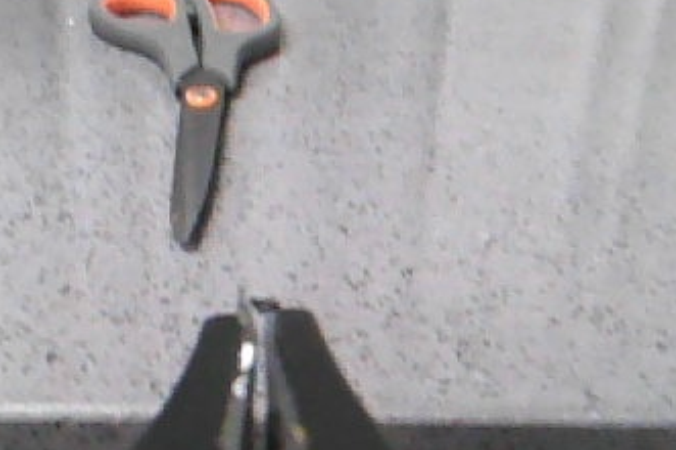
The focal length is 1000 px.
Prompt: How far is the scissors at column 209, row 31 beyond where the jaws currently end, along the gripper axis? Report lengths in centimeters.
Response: 28.5

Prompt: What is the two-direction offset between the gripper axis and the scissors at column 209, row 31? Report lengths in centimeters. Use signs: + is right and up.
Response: [-1.7, -3.9]

